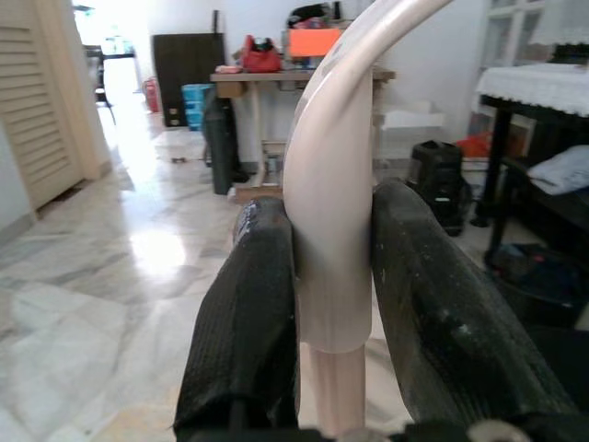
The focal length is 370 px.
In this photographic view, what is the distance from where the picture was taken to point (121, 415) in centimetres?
90.0

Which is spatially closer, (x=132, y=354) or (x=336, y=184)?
(x=336, y=184)

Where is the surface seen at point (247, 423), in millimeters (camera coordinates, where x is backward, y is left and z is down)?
(-80, 10, 44)

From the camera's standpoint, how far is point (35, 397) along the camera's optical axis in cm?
94.5

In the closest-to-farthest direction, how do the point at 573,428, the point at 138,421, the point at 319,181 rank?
1. the point at 319,181
2. the point at 573,428
3. the point at 138,421

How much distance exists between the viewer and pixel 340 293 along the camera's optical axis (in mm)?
92

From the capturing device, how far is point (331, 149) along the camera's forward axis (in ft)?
0.249

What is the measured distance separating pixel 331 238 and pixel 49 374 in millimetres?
1214

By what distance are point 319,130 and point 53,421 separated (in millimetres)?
1124

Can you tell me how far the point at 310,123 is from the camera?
7.3cm

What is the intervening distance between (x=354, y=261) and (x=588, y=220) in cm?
108.2

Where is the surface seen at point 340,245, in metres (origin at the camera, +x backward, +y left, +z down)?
(-0.085, -0.010, 0.007)

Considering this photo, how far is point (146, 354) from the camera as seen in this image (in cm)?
105.7

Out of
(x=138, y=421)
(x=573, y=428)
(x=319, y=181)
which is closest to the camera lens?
(x=319, y=181)

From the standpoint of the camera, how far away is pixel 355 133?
0.249 feet

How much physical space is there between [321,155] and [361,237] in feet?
0.074

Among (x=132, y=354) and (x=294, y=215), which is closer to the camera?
(x=294, y=215)

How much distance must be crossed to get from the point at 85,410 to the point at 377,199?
1.096 m

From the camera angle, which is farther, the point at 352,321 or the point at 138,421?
the point at 138,421

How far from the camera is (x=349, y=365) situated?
110 mm

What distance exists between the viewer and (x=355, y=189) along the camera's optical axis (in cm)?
8.0

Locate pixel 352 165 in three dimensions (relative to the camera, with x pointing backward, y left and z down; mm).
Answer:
(-78, -12, -11)
